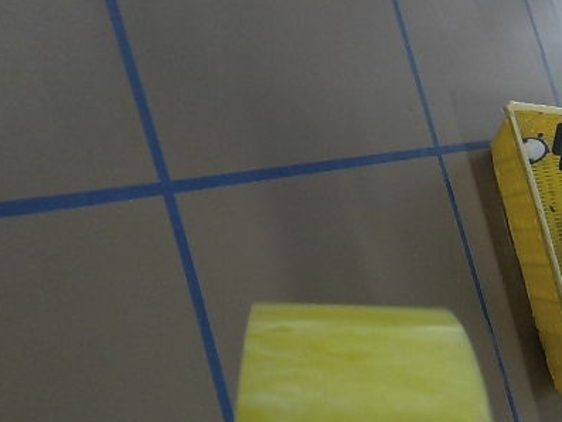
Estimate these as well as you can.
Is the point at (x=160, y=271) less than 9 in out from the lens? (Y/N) N
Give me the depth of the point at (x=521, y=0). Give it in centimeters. Depth: 104.9 cm.
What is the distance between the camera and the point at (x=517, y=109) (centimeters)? About 80.3 cm.
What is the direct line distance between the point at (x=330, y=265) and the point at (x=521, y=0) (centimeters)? I get 68.3 cm.
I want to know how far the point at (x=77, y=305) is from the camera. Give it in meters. Its depth is about 0.427 m.
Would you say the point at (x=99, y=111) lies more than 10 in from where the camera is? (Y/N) Y
